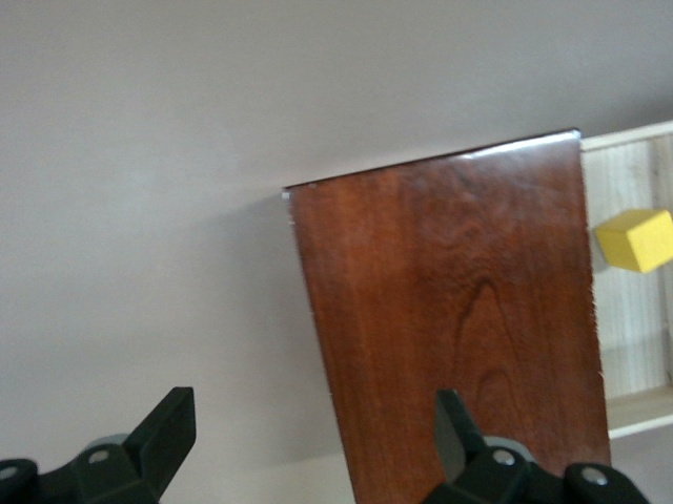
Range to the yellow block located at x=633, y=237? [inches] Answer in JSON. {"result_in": 16.7}
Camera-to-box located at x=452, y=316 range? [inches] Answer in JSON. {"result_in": 14.6}
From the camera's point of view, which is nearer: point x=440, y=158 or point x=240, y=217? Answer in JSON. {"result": "point x=440, y=158"}
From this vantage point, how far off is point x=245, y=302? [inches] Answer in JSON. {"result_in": 23.0}
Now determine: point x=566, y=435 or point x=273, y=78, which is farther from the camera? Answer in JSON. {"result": "point x=273, y=78"}
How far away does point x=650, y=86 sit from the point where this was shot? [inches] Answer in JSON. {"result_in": 21.8}
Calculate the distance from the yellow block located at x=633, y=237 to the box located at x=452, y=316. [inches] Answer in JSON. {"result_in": 8.8}
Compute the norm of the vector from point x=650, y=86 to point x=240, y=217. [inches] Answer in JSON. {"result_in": 23.3}
